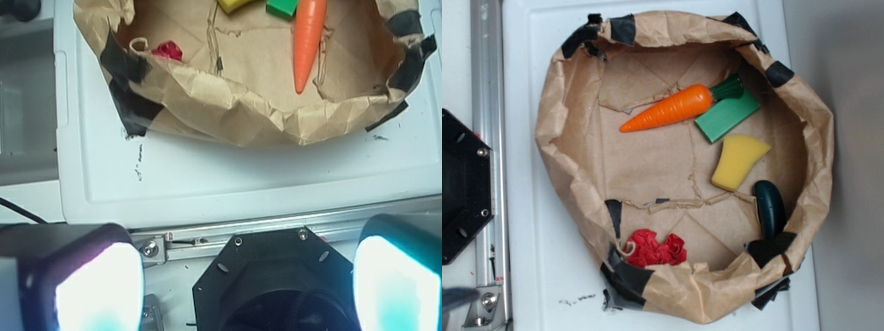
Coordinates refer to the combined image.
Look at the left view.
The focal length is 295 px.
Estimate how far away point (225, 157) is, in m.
0.272
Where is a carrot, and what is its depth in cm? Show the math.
Pixel: (307, 36)
Opposite edges: (296, 24), (323, 27)
Size in the image = √((323 - 296)² + (27 - 24)²) = 27 px
Actual size ≈ 2.5 cm
Depth = focal length × actual size / size in the image = 295 × 2.5 / 27 = 27.3 cm
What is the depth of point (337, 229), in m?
0.266
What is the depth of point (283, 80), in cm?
27.8
